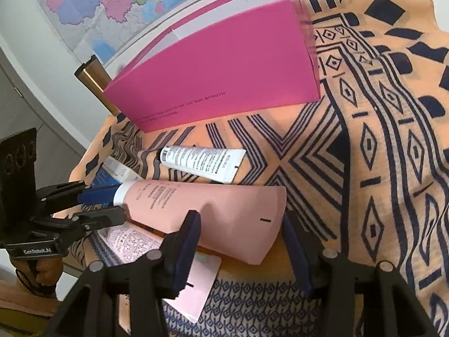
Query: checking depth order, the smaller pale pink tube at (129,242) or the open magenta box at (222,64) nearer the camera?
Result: The smaller pale pink tube.
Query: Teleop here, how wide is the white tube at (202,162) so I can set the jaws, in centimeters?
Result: Roughly 2.9 centimeters.
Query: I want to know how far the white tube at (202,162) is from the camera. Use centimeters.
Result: Roughly 18.3 centimeters.
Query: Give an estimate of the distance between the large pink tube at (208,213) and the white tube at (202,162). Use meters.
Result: Roughly 0.065 meters.
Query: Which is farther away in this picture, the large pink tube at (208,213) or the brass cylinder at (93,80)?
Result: The brass cylinder.
